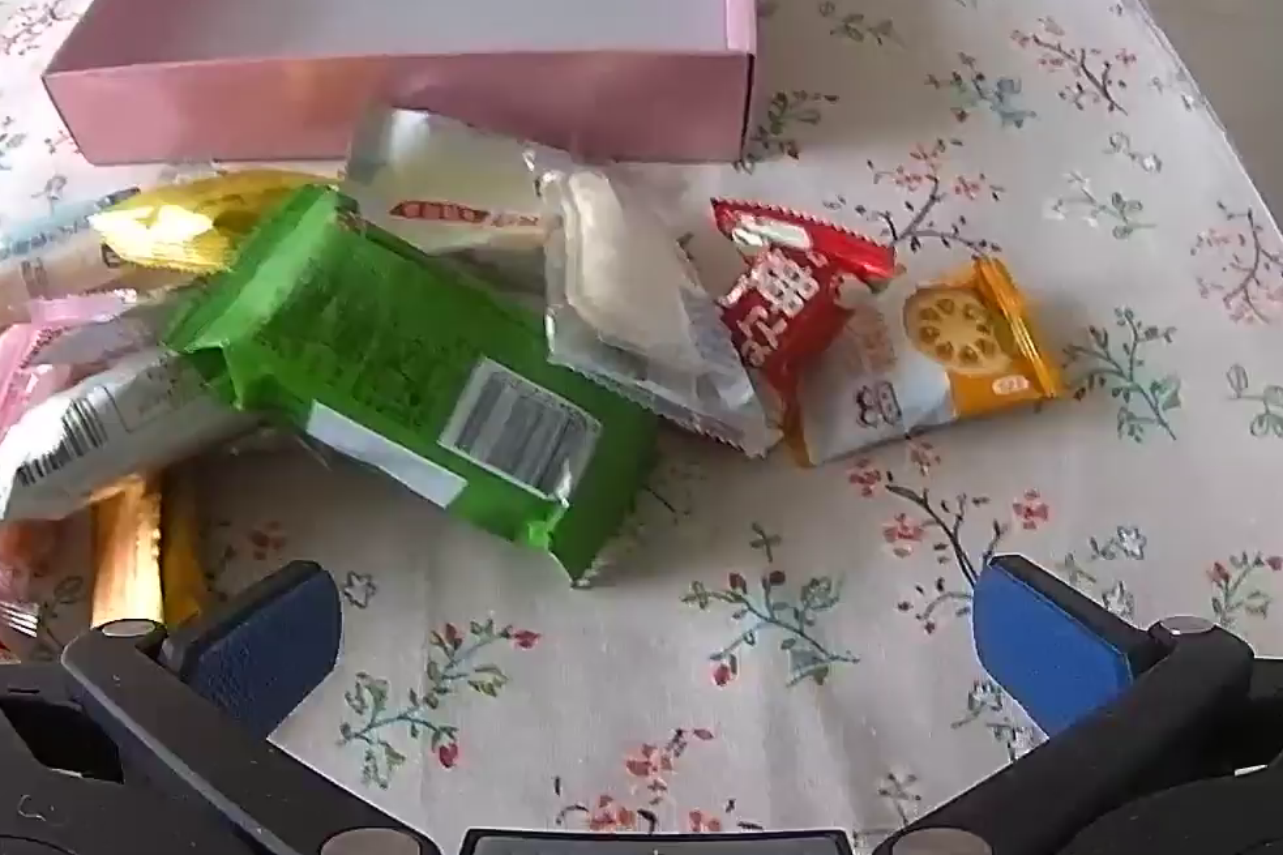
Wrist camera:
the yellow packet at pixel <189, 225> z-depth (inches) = 8.9
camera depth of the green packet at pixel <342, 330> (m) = 0.199
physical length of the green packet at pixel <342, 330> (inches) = 4.3
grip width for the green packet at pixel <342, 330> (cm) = 4.6
